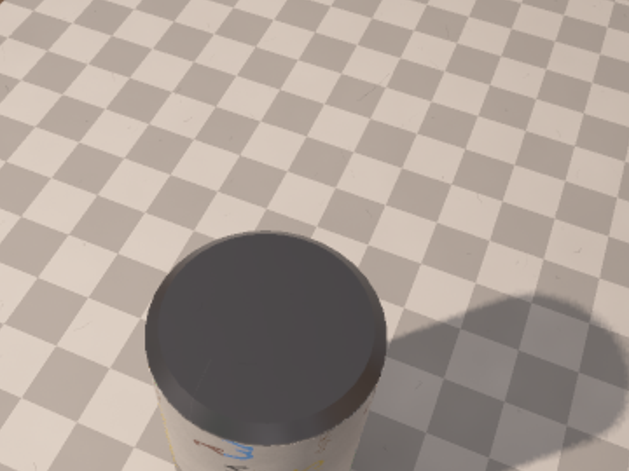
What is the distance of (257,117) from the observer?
1.357 feet

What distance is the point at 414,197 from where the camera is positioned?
388 millimetres

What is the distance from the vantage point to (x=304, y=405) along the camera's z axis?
188 mm

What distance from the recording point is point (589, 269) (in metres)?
0.369

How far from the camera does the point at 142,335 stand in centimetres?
33.1

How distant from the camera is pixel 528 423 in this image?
0.320m

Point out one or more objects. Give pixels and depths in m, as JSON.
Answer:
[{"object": "can", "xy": [264, 381], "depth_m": 0.191}]

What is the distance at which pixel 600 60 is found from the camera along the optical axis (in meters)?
0.459
